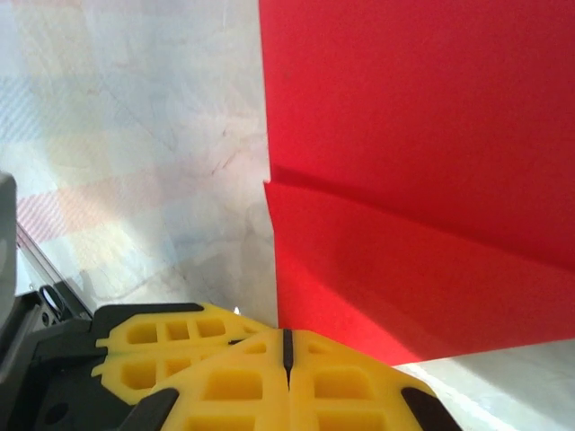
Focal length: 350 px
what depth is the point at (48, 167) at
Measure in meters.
0.298
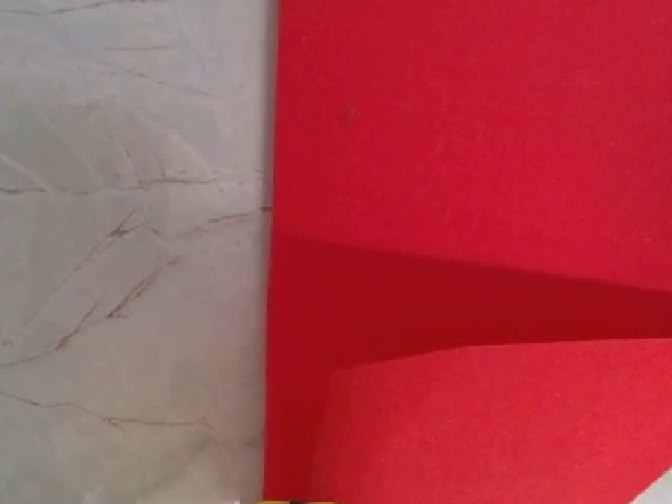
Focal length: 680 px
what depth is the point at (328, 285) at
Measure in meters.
0.112
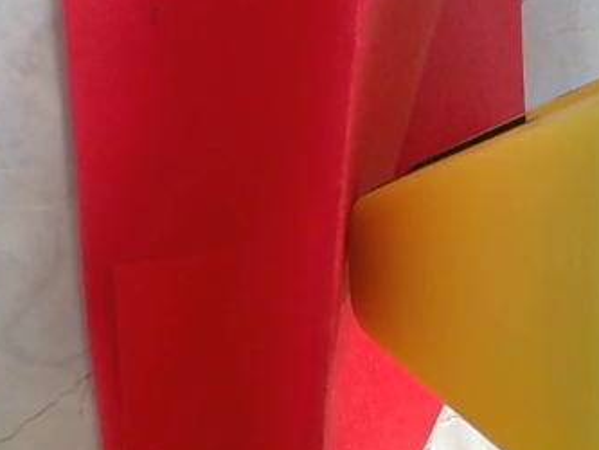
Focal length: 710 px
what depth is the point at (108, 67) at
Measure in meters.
0.084
